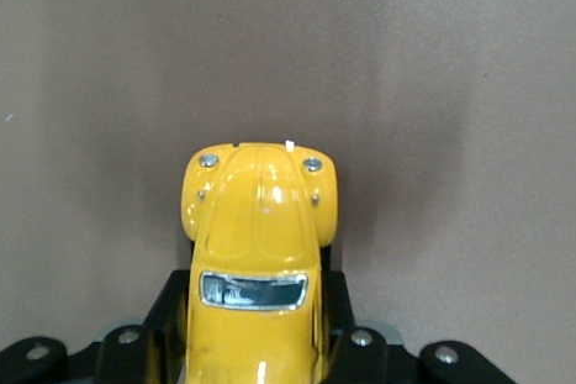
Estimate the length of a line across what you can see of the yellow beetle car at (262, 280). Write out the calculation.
Actual span ≈ 3.5 cm
Edge pixels: (190, 280), (320, 280)
Apparent span = 320 - 190 = 130 px
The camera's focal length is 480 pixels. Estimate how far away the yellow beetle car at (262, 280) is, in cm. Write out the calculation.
Depth = focal length × actual span / apparent span = 480 × 3.5 / 130 = 12.9 cm
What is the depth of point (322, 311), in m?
0.134
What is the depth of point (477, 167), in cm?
14.4
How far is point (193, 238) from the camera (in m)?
0.141
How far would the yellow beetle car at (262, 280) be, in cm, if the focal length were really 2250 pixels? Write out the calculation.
Depth = focal length × actual span / apparent span = 2250 × 3.5 / 130 = 60.6 cm
